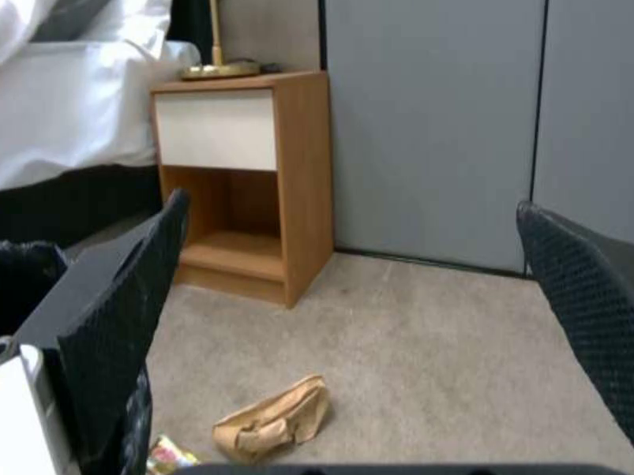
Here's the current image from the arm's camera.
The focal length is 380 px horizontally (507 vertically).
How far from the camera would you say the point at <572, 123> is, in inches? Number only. 35.3
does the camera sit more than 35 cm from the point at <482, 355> yes
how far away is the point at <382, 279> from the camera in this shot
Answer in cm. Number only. 107.1
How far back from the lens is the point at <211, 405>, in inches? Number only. 28.2
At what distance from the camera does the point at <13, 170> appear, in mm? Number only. 755
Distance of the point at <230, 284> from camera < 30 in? no
